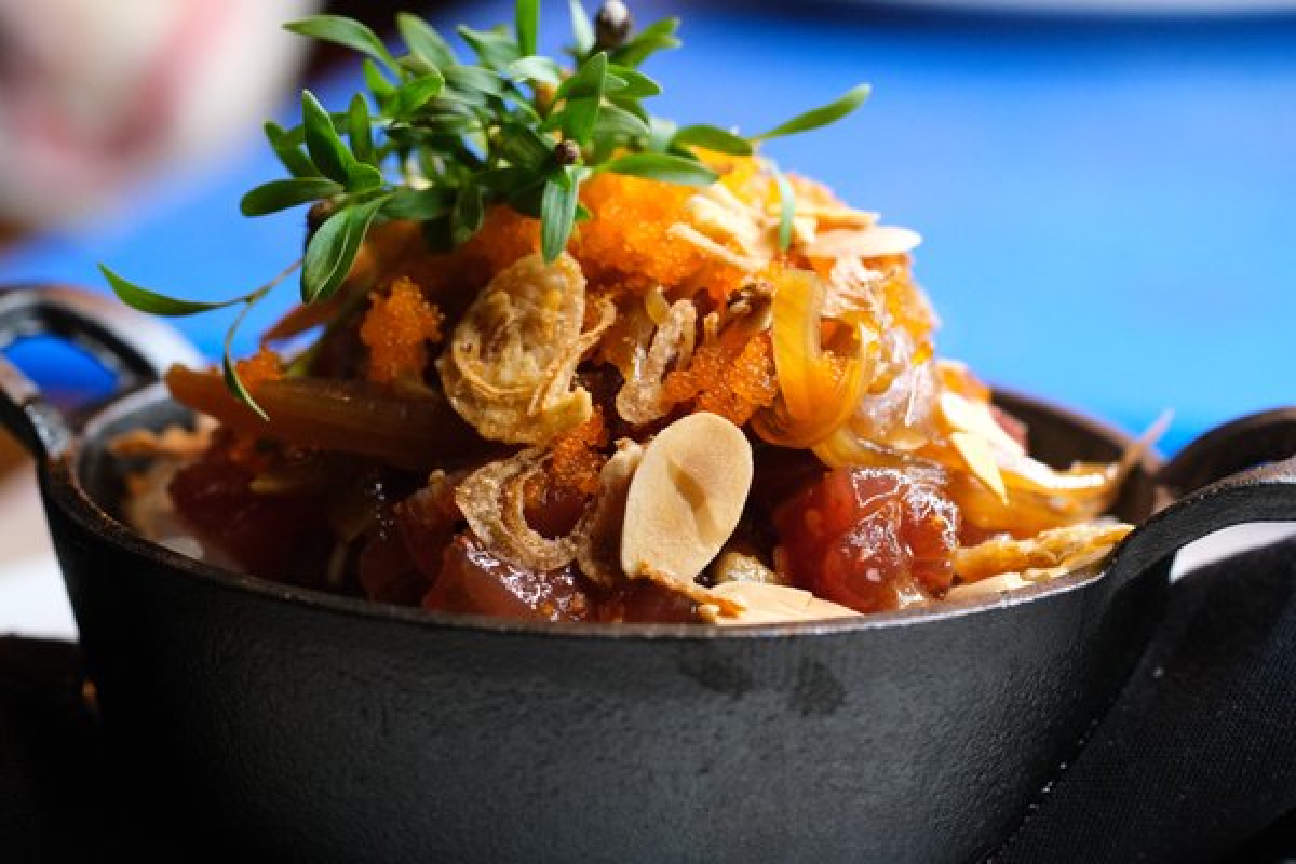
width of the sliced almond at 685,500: 12 millimetres
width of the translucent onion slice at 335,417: 8 millimetres
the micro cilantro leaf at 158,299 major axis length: 17 millimetres
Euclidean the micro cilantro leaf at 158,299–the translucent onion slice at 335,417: 25 millimetres
